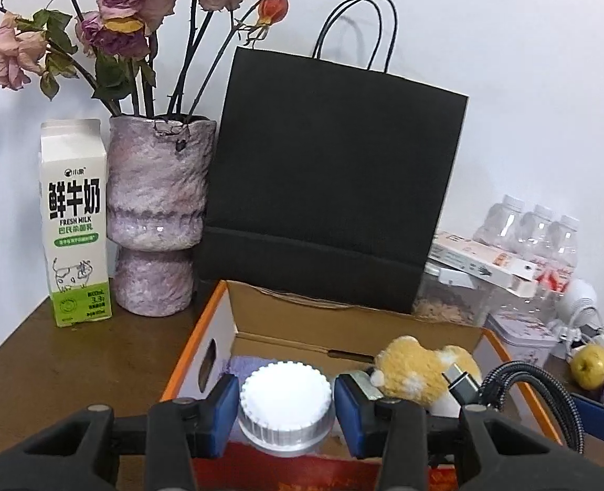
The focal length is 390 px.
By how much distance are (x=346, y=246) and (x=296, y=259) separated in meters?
0.056

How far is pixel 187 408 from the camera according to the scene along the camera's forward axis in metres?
0.098

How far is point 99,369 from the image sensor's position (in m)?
0.342

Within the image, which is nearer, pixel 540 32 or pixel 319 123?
pixel 319 123

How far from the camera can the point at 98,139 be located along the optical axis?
1.218ft

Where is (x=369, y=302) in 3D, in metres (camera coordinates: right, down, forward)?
(0.079, 0.066, 0.447)

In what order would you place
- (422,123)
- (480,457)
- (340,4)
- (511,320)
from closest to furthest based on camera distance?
(480,457) → (422,123) → (340,4) → (511,320)

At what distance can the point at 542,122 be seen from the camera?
1.606ft

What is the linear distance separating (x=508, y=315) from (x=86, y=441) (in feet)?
1.866

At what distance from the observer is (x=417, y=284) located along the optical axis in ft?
1.436

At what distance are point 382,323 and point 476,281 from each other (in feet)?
0.419

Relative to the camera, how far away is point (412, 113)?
37.9 cm

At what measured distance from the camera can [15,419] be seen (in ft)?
0.811

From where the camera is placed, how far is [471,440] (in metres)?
0.076

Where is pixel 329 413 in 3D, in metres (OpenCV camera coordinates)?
(0.010, 0.058, 0.127)

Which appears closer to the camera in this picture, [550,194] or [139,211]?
[139,211]

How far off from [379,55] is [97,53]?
1.118ft

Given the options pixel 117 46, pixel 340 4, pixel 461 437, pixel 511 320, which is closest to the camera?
pixel 461 437

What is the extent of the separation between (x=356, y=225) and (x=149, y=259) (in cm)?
23.7

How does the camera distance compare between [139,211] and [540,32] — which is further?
[540,32]

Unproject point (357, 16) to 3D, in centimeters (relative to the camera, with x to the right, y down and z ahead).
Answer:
(7.3, -30.2, 44.7)

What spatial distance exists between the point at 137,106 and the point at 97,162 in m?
0.072

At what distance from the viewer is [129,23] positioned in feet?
0.853
